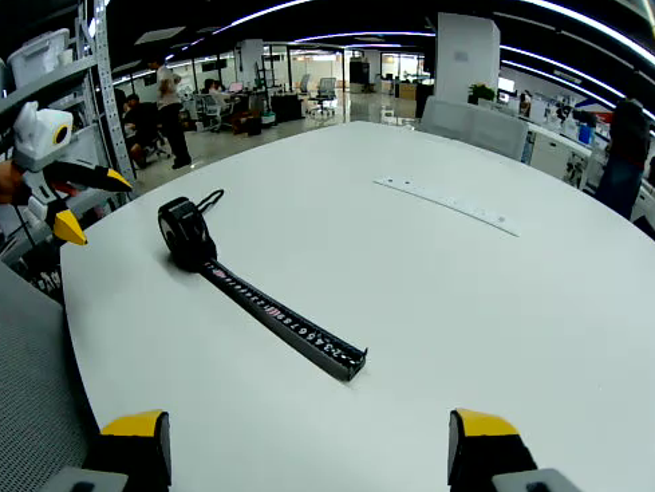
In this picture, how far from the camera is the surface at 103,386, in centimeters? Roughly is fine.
19 cm
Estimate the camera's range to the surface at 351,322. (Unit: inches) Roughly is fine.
11 in
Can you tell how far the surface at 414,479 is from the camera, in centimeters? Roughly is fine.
14 cm
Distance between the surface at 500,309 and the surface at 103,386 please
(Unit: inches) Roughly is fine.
17 in
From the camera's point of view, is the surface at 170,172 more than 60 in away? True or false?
True
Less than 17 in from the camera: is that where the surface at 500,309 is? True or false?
True
